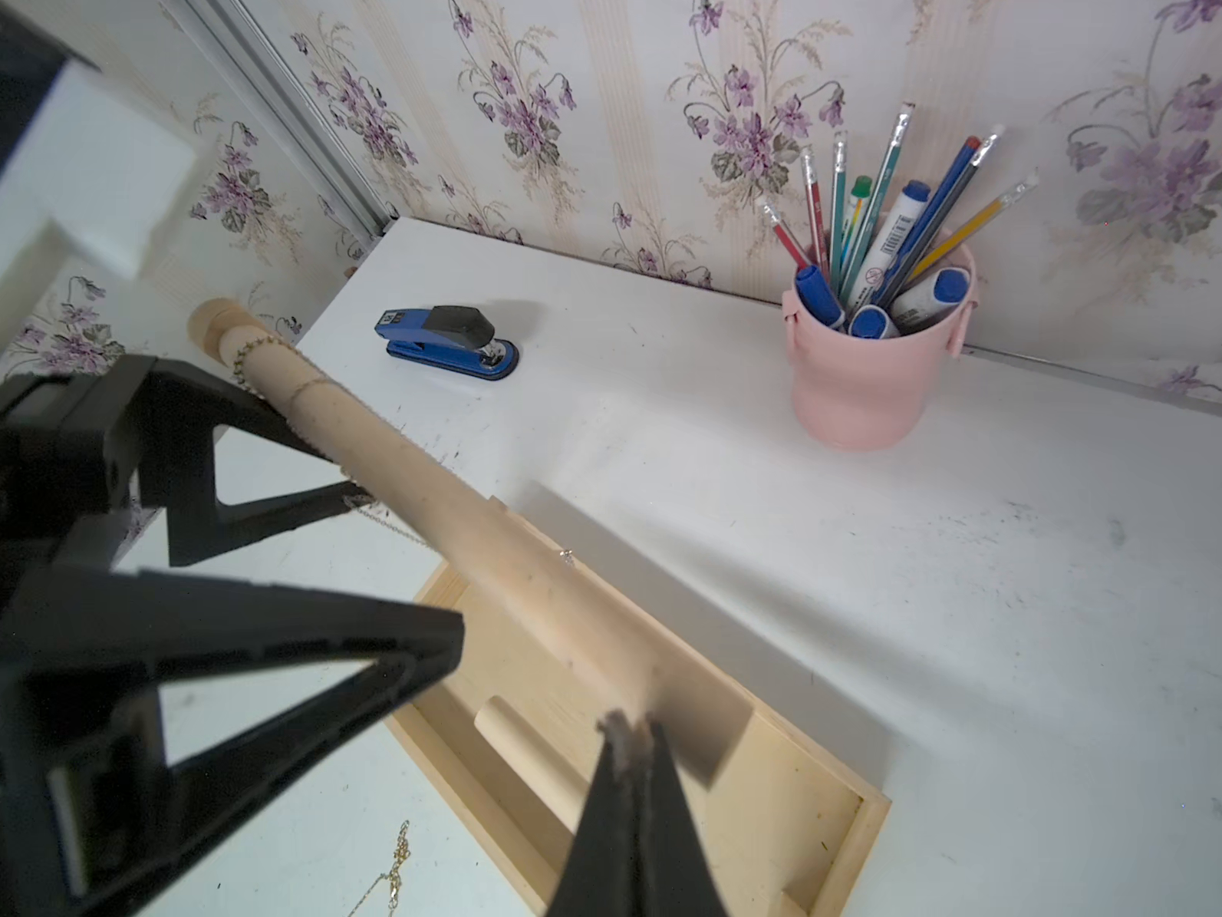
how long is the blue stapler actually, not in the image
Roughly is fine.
15 cm
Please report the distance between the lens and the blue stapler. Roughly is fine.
47 cm
